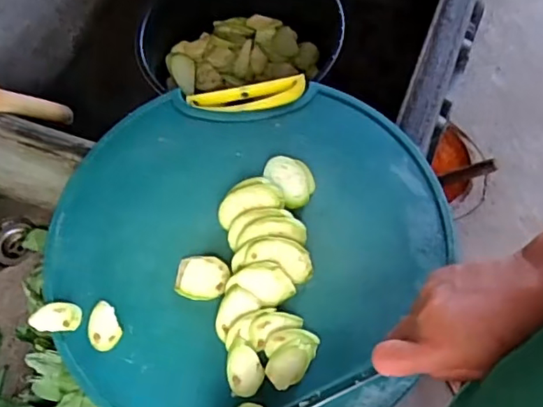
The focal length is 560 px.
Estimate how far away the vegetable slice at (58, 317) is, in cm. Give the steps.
Edges: (28, 321), (82, 314)
Actual size: about 4.7 cm
Size in pixels = sqrt((82 - 28)^2 + (321 - 314)^2) = 54 px
Distance from the camera = focal length * actual size / size in pixels = 560 * 4.7 / 54 = 48.7 cm
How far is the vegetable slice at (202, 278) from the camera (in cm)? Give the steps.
Edges: (175, 277), (229, 277)
Actual size: about 4.6 cm
Size in pixels = 229 - 175 = 54 px
Distance from the camera = focal length * actual size / size in pixels = 560 * 4.6 / 54 = 47.7 cm
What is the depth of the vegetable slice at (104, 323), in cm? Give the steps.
Edges: (104, 300), (104, 352)
Actual size: about 4.4 cm
Size in pixels = 352 - 300 = 52 px
Distance from the camera = focal length * actual size / size in pixels = 560 * 4.4 / 52 = 47.4 cm
